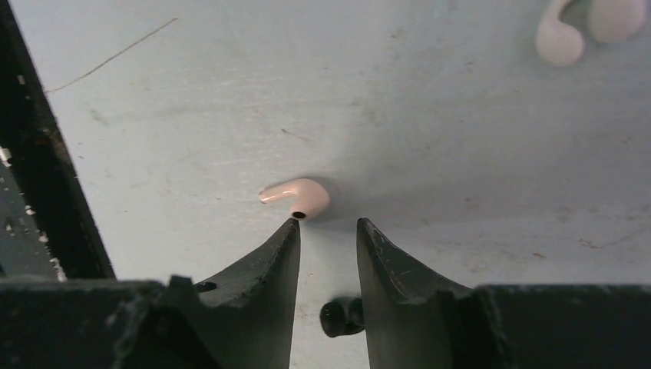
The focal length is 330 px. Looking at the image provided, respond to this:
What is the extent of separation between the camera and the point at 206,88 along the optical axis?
138mm

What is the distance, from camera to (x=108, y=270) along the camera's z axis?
0.635ft

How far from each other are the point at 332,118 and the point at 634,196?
0.402 ft

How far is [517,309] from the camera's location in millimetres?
33

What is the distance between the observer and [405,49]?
12.1 centimetres

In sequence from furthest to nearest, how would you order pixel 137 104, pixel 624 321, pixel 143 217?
pixel 143 217 → pixel 137 104 → pixel 624 321

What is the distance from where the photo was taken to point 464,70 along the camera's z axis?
0.12 metres

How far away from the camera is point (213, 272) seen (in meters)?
0.18

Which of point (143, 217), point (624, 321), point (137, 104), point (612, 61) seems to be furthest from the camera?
point (143, 217)

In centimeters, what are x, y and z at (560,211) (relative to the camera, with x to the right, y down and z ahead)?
(9.6, 1.1, 13.5)

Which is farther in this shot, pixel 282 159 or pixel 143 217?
pixel 143 217

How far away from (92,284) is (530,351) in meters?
0.04

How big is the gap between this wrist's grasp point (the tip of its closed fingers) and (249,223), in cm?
3.9

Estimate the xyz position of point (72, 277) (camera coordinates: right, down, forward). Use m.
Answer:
(-0.152, 0.055, 0.194)

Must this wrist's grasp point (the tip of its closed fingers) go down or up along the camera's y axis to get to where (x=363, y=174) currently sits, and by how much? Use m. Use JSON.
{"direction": "up", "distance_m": 0.022}

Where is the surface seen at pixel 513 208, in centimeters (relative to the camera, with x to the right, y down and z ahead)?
(7.8, 1.0, 13.7)

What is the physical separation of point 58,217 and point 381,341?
0.618ft

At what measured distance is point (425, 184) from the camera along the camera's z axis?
0.456ft

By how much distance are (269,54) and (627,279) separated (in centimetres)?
17.9

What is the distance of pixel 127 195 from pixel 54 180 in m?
0.05

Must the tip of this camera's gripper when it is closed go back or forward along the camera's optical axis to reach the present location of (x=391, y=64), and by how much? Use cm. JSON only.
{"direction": "back", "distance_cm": 2.6}

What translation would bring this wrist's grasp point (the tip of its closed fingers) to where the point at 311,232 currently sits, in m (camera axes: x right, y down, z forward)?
(-0.007, 0.005, 0.007)

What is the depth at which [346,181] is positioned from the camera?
0.14 metres

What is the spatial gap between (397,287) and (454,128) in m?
0.08

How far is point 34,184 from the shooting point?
6.83 inches

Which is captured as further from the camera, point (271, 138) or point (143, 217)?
point (143, 217)

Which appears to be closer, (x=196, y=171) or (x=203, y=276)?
(x=196, y=171)
